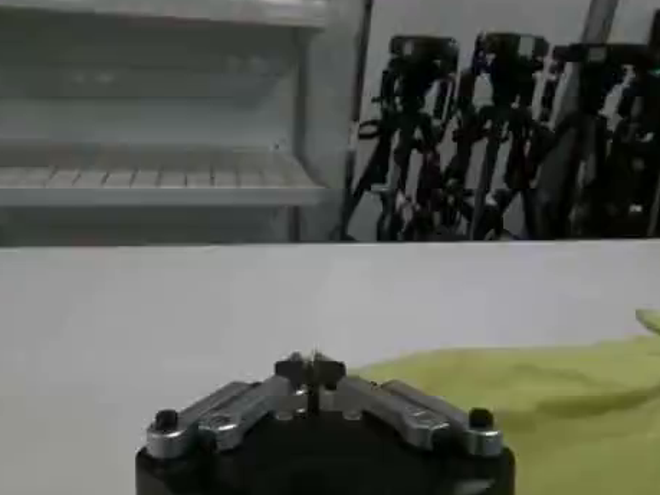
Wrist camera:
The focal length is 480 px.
What distance separates pixel (223, 308) from the camera in centimetres?
=> 43.8
Which is more close to camera, the shirt @ (596, 412) or pixel (515, 117)?
=> shirt @ (596, 412)
How far back is pixel (118, 52) relative to pixel (469, 317), as seen by the camera in centimetres?
=> 70.5
Depth reading at pixel (133, 48) in centimetres?
=> 118.7
What's the camera depth reading for pixel (627, 56) in centimetres?
=> 128.0
Quick check: how far is the shirt @ (596, 412) from pixel (319, 226) in centimetres?
=> 80.2
Range to pixel (319, 226) in centimetres?
=> 111.0
